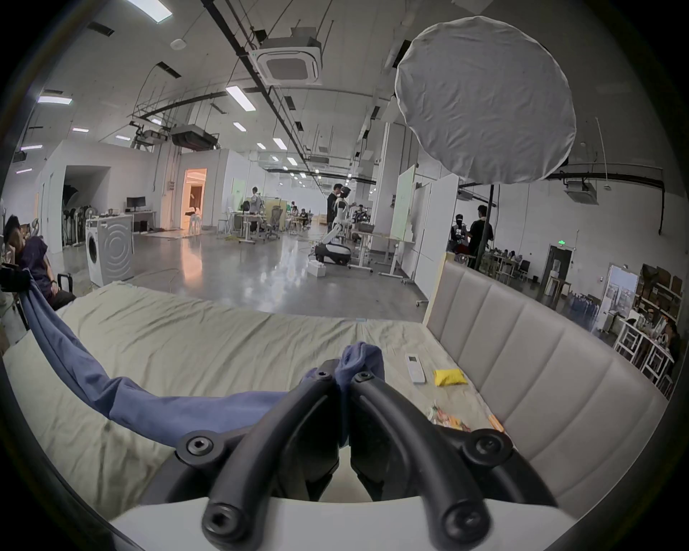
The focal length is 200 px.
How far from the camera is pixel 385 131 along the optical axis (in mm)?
5112

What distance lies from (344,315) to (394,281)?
5.586 feet

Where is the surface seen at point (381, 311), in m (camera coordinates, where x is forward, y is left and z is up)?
(2.247, -0.415, -0.399)

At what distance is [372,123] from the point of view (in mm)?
5496

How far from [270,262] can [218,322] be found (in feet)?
9.790

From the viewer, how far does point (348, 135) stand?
6421 mm

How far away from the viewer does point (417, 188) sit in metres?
3.643

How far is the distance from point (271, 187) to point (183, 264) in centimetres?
500.6

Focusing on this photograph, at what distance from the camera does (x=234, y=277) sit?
8.432ft

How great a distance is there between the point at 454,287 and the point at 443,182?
94.19 inches

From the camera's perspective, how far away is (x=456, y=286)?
75.4cm

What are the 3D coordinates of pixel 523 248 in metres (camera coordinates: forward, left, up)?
(5.668, -6.699, 1.027)

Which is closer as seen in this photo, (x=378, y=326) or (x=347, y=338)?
(x=347, y=338)

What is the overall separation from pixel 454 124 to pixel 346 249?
11.043 feet

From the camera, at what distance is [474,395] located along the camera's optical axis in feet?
1.626

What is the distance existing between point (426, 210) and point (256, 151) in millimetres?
6859

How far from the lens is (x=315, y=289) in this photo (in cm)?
259.2

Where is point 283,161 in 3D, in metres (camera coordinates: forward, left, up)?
(6.760, 2.341, 4.350)

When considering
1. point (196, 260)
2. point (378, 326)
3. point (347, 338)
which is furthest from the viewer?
point (196, 260)

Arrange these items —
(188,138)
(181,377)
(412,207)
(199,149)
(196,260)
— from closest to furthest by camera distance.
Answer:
1. (181,377)
2. (196,260)
3. (412,207)
4. (188,138)
5. (199,149)

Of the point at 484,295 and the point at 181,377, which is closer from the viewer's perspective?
the point at 181,377

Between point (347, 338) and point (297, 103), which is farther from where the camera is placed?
point (297, 103)

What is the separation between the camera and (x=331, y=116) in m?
5.558
